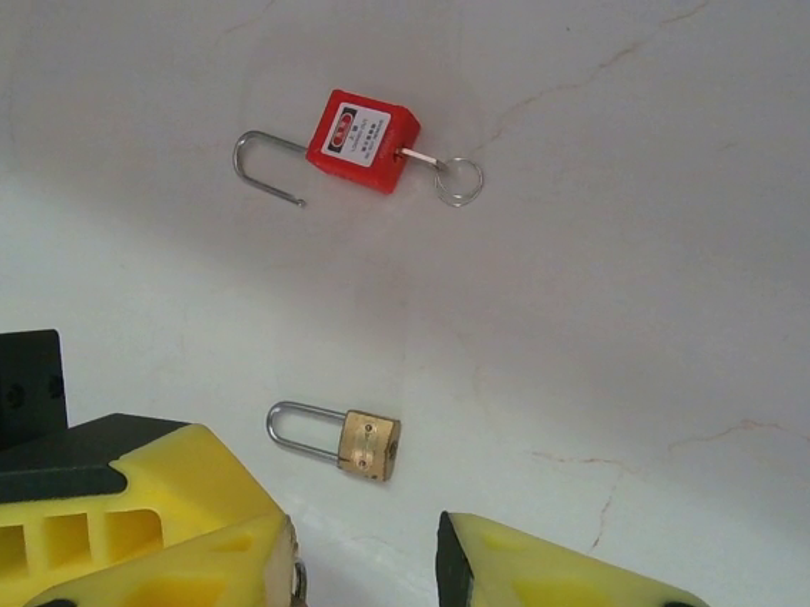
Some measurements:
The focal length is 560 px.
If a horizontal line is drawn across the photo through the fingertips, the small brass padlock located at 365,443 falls above it.
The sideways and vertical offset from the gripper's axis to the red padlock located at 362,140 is 0.2 cm left and 3.8 cm up.
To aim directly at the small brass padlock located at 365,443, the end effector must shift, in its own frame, down.
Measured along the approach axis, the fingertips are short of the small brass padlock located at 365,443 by 15.0 cm.
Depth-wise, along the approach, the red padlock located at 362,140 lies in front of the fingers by 21.8 cm.
